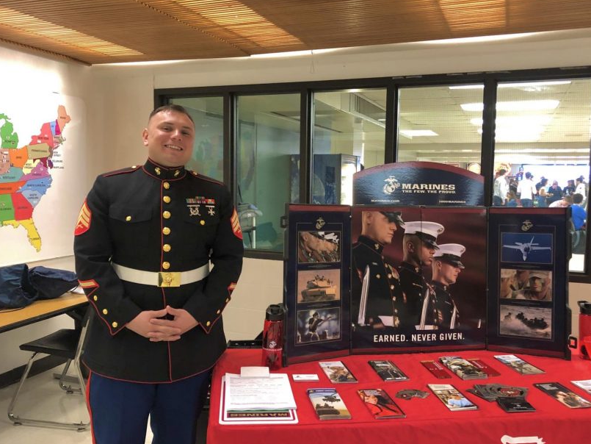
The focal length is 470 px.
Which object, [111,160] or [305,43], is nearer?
[305,43]

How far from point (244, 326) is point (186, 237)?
2786mm

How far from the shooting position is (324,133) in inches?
178

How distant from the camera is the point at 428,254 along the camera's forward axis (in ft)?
6.38

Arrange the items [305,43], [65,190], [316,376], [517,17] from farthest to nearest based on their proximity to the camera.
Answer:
1. [65,190]
2. [305,43]
3. [517,17]
4. [316,376]

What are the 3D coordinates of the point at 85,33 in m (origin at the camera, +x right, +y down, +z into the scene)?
(-1.53, -1.37, 3.44)

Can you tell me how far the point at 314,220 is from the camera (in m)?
1.89

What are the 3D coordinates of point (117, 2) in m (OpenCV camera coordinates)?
(-1.06, -1.30, 2.80)

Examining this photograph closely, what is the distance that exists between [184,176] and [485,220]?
4.15ft

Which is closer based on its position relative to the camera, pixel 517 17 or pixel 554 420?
pixel 554 420

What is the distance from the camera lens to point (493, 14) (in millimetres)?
2897

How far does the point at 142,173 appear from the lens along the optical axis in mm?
1874

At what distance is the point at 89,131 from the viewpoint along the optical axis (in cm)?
457

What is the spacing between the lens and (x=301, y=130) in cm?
426

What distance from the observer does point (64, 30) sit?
11.1 ft

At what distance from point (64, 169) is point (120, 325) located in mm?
3039

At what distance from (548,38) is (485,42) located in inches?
16.9

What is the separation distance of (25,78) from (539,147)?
419 cm

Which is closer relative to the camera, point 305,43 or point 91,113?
point 305,43

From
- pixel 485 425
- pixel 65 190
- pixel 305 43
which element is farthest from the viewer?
pixel 65 190

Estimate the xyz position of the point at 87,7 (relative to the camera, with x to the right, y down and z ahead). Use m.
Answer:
(-1.27, -1.31, 2.90)

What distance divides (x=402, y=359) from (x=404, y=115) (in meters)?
2.63

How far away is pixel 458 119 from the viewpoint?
13.1 ft
